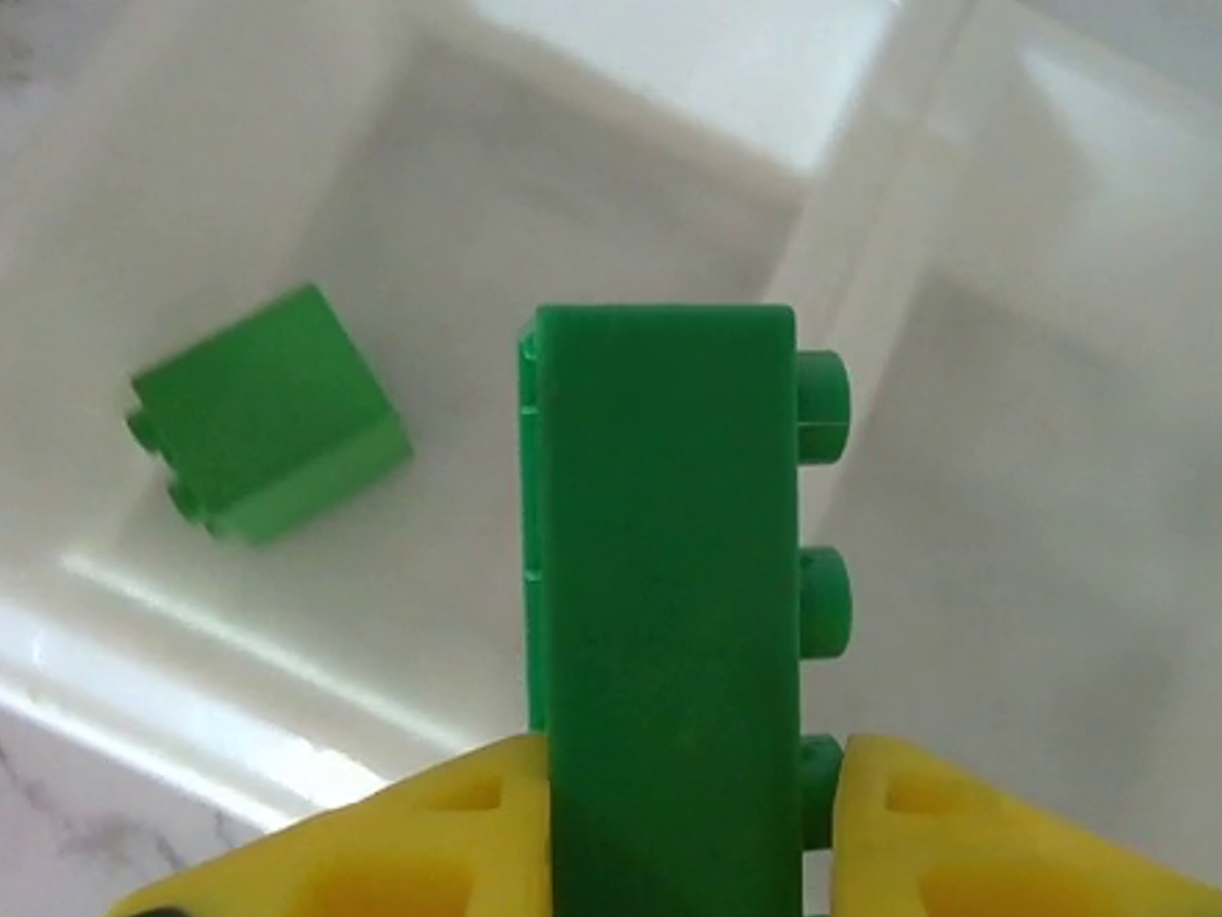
will need to grip the small green lego near x=270, y=420, how wide is it
(in m) Leave out the unit.
0.040

Tell me which of the small green lego near x=270, y=420 and the green plastic brick near x=676, y=601 sits nearer to the lens.
green plastic brick

